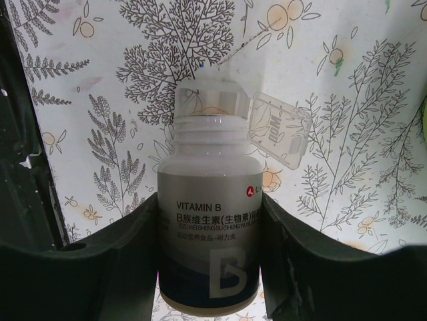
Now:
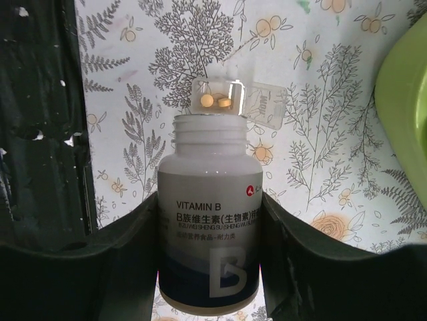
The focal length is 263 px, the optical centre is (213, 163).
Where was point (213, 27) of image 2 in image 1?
[204, 17]
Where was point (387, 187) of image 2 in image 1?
[419, 215]
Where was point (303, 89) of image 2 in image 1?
[327, 101]
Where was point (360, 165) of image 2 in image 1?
[390, 192]
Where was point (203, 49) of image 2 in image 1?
[190, 48]
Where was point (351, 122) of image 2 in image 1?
[386, 142]
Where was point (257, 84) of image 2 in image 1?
[265, 97]
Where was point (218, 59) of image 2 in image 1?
[212, 62]
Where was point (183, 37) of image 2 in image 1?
[161, 31]
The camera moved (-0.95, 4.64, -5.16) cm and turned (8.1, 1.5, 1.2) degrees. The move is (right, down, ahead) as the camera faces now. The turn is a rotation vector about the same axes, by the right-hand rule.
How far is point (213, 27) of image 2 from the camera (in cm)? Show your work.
In image 1: (204, 17)
Lens distortion: small
Without the rotation = (204, 17) rotated by (-8.1, -1.5, -1.2) degrees = (195, 62)
Parallax in y = 62 - 27 = 35 px
Pixels from centre = 62 - 163 = -101 px
Depth = (focal length × move down - pixels from centre × move ahead) / parallax = (263 × 4.64 - (-101) × (-5.16)) / 35 = (1220.32 - 521.16) / 35 = 699.16 / 35 = 20.0 cm
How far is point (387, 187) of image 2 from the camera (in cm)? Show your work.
In image 1: (419, 215)
Lens distortion: small
Without the rotation = (419, 215) rotated by (-8.1, -1.5, -1.2) degrees = (417, 249)
Parallax in y = 249 - 187 = 62 px
Pixels from centre = 249 - 163 = 86 px
Depth = (focal length × move down - pixels from centre × move ahead) / parallax = (263 × 4.64 - 86 × (-5.16)) / 62 = (1220.32 - (-443.76)) / 62 = 1664.08 / 62 = 26.8 cm
